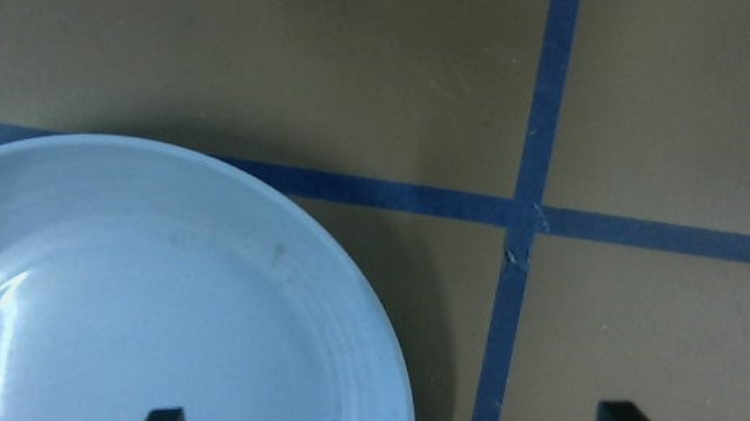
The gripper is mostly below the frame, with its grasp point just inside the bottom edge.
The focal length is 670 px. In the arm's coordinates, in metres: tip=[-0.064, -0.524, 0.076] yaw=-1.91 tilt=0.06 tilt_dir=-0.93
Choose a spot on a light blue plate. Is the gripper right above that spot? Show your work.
Light blue plate: at (119, 339)
Going straight down, the gripper lands at: (368, 343)
Offset right in the picture ≈ -0.085 m
Offset up in the picture ≈ 0.000 m
Picture right, in the arm's axes = (cos(yaw), sin(yaw)) = (cos(-1.91), sin(-1.91)) = (-0.333, -0.943)
Picture up, in the arm's axes = (-sin(yaw), cos(yaw)) = (0.943, -0.333)
Move = offset right × picture right + offset up × picture up = -0.085 × (-0.333, -0.943) + 0.000 × (0.943, -0.333) = (0.028, 0.080) m
New position = tip + move = (-0.064, -0.524) + (0.028, 0.080) = (-0.036, -0.444) m
Distance to move = √(0.028² + 0.080²) = 0.085 m
Lined up (within 0.02 m)? 0.085 ≥ 0.02, so no
